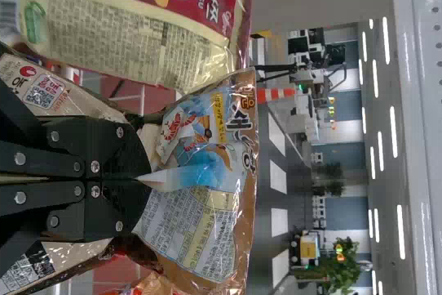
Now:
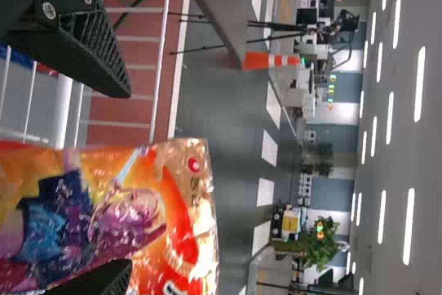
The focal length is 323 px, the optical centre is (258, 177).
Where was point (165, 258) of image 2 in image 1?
out of view
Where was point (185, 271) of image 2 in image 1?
out of view
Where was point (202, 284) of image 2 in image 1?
out of view
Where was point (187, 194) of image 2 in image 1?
out of view
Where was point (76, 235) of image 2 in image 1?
out of view
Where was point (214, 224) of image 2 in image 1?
out of view
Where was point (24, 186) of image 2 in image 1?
out of view
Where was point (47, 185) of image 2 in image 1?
out of view
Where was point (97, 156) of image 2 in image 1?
out of view
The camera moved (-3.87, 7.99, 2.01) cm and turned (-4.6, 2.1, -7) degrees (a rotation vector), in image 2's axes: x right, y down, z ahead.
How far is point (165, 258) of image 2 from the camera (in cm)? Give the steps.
Match in image 1: out of view, so can't triangulate
Depth: about 24.2 cm
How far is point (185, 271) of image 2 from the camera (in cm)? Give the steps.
Match in image 1: out of view, so can't triangulate
Depth: about 25.1 cm
